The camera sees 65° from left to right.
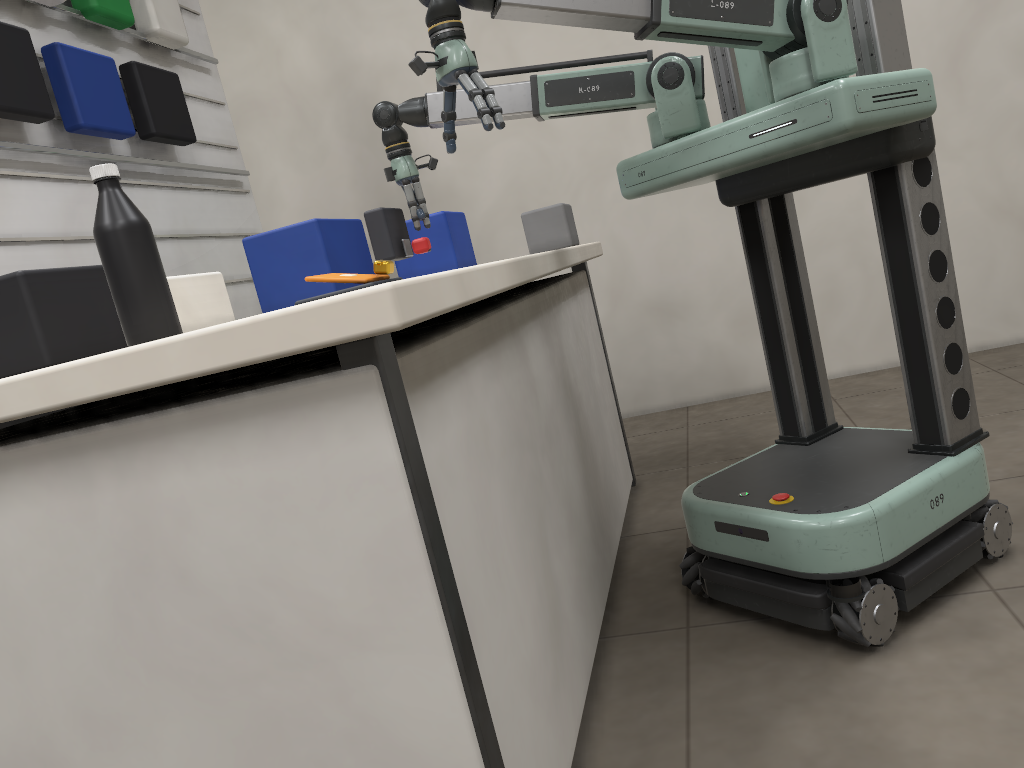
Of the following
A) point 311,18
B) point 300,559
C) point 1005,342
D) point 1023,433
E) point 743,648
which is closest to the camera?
point 300,559

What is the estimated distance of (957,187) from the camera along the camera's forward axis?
11.270ft

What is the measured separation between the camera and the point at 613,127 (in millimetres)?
3680

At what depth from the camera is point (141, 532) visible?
3.257ft

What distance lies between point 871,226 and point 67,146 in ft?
10.110

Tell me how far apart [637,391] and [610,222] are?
31.90 inches

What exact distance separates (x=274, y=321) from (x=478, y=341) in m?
0.487

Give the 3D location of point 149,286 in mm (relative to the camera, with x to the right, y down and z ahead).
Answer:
(-478, -129, 1066)

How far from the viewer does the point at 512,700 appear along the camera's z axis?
1.102 m

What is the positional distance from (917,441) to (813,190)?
215.4 cm

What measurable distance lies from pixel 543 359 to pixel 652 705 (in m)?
0.723

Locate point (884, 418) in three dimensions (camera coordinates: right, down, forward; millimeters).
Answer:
(1333, 123, 2894)

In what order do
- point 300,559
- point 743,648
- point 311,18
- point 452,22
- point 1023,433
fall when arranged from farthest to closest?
point 311,18, point 1023,433, point 743,648, point 452,22, point 300,559

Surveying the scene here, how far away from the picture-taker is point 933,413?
164.6cm

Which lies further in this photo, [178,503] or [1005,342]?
[1005,342]

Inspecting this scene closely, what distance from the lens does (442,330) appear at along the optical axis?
1.181 metres

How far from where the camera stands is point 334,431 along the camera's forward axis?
0.912 m

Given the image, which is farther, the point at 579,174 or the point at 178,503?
the point at 579,174

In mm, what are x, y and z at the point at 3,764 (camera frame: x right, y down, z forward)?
(-700, 524, 1113)

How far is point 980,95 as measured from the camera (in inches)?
132.00

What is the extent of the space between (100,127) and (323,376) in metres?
1.658

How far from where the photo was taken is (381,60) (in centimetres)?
384.1

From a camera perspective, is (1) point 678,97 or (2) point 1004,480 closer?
(1) point 678,97
